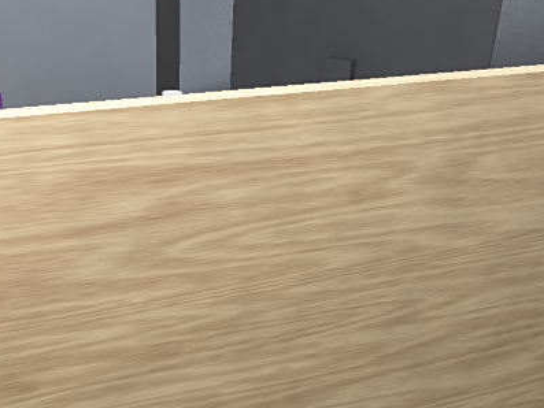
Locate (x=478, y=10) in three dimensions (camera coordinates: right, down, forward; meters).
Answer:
(0.366, -0.348, 1.313)

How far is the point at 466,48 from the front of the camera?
1.35 meters

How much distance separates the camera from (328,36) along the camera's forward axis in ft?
4.85

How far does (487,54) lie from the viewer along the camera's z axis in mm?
1331

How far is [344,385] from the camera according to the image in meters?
0.71

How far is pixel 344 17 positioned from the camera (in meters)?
1.45

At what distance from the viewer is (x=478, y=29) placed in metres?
1.32

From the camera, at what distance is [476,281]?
72.5 centimetres

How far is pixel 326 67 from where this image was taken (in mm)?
1473

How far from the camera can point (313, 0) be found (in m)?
1.47

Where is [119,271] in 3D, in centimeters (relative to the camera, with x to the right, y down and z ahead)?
(-12.1, 5.4, 54.5)

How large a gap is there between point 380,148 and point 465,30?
0.82m

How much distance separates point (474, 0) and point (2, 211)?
1063 mm

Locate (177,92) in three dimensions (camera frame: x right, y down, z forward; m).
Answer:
(-0.145, -0.172, 1.060)

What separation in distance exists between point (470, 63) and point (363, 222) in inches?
32.28
